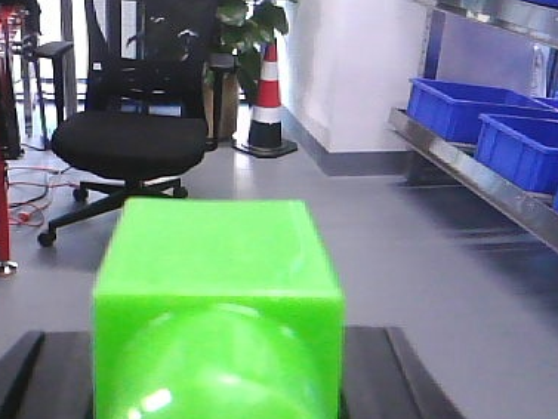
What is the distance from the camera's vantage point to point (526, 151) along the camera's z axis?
2210 mm

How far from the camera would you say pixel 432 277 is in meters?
2.372

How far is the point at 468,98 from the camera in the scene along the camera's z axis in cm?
278.1

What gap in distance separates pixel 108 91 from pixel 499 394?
4.914ft

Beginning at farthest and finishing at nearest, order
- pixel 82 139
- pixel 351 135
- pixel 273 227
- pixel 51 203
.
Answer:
pixel 351 135 > pixel 51 203 > pixel 82 139 > pixel 273 227

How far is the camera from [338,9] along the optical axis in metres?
2.799

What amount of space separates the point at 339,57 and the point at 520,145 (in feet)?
2.803

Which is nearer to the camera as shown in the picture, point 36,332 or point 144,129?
point 36,332

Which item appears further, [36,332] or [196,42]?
[196,42]

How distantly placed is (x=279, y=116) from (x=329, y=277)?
3.106 metres

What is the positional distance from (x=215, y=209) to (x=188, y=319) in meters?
0.030

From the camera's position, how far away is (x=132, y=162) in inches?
82.07

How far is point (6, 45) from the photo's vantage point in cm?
200.1

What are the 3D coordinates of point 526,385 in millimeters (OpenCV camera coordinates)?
(601, 430, 1922)

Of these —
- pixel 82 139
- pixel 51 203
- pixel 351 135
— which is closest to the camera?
pixel 82 139

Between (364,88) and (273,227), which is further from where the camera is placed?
(364,88)

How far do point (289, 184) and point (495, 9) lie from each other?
1037mm

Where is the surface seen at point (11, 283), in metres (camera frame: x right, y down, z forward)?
(-0.779, 0.217, 2.091)

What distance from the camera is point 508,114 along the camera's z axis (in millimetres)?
2551

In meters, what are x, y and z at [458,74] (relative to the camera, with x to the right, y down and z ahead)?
(0.702, -0.536, 2.980)

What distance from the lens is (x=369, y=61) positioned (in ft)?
9.365

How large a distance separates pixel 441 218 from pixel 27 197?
4.971ft

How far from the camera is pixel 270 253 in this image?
3.86 inches
